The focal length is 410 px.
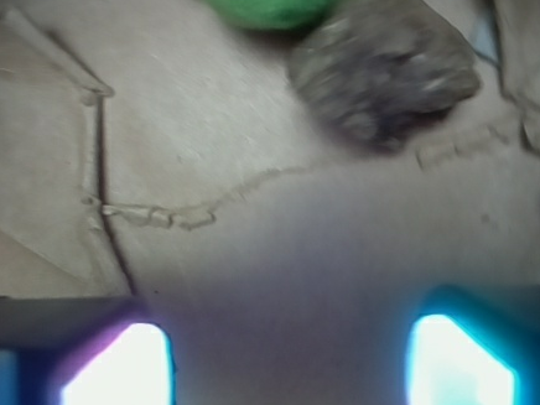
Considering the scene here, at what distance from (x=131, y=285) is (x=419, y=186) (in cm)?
7.7

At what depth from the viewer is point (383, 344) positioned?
102 millimetres

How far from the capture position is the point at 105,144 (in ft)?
0.34

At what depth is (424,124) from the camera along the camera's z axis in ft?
0.32

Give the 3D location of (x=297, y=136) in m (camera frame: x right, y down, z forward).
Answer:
(0.007, -0.016, 0.100)

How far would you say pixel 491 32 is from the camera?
92mm

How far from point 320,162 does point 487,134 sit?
1.58 inches

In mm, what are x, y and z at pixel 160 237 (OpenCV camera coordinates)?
(-28, 9, 105)

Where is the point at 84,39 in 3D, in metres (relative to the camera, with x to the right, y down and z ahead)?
(-0.048, -0.042, 0.102)

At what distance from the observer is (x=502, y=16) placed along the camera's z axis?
0.287 feet

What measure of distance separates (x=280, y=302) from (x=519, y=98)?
7.5 cm

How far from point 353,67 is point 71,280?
0.09 m

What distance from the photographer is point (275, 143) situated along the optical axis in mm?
100

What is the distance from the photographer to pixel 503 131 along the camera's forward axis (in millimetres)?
94

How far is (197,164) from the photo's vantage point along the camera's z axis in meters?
0.10

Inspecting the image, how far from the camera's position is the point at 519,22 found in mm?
89

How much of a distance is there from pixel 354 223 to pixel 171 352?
0.06 m

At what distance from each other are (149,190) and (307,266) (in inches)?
1.76
